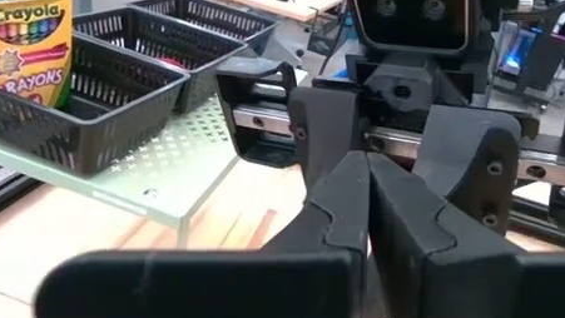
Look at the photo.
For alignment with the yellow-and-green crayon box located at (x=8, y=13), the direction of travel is left.
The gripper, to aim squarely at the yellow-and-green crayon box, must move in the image up.
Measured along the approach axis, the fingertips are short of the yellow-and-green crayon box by 18.2 cm.
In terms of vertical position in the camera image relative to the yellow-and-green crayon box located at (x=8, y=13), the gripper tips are further down.
